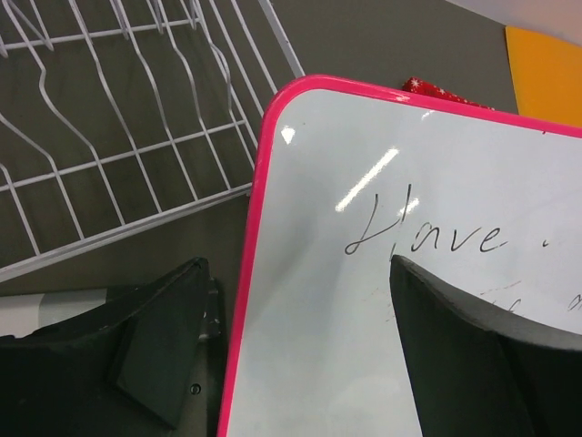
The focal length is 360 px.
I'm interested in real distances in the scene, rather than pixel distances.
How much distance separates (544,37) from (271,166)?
25.98 inches

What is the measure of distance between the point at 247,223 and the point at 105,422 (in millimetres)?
106

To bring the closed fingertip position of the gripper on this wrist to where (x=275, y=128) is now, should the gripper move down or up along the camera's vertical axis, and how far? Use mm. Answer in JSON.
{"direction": "up", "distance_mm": 59}

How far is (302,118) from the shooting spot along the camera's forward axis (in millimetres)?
157

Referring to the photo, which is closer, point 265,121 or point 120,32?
point 265,121

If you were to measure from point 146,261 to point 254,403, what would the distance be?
146 millimetres

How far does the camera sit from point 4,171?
269 mm

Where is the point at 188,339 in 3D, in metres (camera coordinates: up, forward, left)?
(-0.042, 0.123, 0.037)

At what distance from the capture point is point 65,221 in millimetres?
279

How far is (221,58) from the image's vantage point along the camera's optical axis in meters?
0.35

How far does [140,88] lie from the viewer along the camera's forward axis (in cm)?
32.4

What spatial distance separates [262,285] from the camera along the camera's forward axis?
0.19 meters

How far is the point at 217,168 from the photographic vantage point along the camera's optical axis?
0.34m

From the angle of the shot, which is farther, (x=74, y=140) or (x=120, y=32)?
(x=120, y=32)

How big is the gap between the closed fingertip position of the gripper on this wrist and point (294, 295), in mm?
52

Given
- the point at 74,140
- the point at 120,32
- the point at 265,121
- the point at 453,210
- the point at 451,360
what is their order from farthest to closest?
the point at 120,32, the point at 74,140, the point at 453,210, the point at 265,121, the point at 451,360

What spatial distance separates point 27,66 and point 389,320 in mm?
349

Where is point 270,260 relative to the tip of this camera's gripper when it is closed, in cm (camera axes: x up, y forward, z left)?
(-0.2, 3.3, 1.4)

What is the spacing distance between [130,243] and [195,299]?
192mm

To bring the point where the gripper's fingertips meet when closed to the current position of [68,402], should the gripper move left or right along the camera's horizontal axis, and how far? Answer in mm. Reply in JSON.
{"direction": "left", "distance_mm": 41}

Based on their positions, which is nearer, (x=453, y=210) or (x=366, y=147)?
(x=366, y=147)

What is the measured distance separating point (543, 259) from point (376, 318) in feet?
0.44

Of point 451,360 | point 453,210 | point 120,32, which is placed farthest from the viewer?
point 120,32

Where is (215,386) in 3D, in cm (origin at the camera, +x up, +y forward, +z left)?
(-13.4, 28.4, 6.5)

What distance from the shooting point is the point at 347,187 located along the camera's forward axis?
17.8 centimetres

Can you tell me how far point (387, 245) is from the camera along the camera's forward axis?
20.2cm

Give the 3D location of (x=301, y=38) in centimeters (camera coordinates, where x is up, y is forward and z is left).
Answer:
(20.7, 40.7, -0.7)
